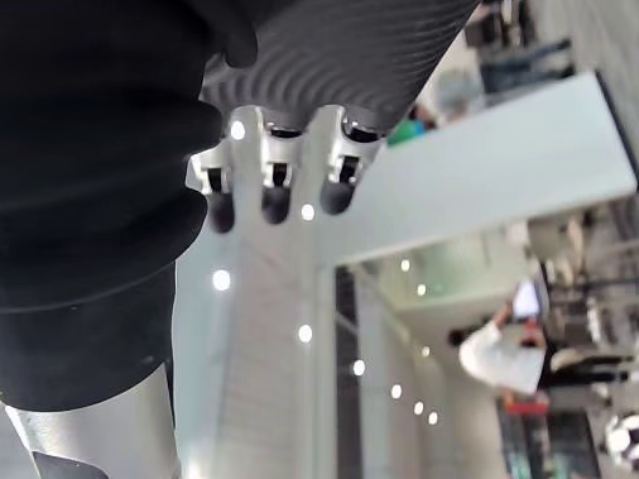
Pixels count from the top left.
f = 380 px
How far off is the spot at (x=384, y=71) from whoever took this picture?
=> approx. 7.8 cm
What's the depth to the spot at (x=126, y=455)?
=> approx. 6.5 cm
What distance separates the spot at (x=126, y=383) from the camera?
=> approx. 6.1 cm
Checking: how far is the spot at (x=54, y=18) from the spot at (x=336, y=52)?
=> approx. 4.8 cm
